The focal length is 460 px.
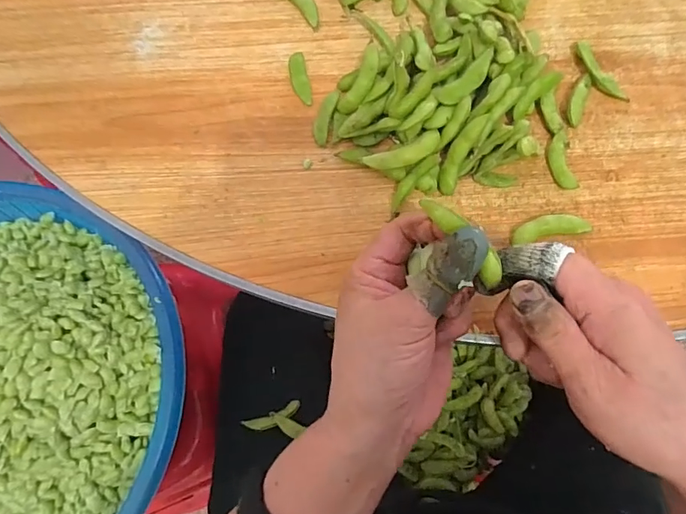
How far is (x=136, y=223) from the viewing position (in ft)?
1.080

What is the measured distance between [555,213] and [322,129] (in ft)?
0.577

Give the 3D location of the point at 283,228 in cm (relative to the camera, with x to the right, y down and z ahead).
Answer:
(-3.9, -2.0, 31.9)

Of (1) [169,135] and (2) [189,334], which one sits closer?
(1) [169,135]

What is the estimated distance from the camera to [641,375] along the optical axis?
0.602 feet

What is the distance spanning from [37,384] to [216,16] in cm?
33.5

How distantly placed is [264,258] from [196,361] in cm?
32.8

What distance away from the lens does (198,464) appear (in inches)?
22.34

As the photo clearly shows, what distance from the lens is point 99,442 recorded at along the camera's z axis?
43.2 cm

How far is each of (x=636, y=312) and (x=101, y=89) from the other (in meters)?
0.383

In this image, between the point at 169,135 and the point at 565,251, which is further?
the point at 169,135

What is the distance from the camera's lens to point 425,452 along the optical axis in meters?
0.476

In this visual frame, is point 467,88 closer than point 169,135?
Yes

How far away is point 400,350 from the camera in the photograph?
218 mm

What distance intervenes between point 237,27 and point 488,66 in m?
0.200

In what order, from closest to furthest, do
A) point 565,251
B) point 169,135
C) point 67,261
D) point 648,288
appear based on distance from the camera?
point 565,251, point 648,288, point 169,135, point 67,261

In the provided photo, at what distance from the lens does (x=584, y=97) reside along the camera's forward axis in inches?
12.44

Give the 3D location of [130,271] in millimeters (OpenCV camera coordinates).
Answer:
(-205, 14, 467)

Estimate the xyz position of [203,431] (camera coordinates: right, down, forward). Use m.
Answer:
(-0.164, 0.210, 0.569)

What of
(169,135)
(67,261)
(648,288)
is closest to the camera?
(648,288)

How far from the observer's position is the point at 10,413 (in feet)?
1.314

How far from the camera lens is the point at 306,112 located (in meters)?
0.343

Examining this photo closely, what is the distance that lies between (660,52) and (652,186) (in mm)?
113
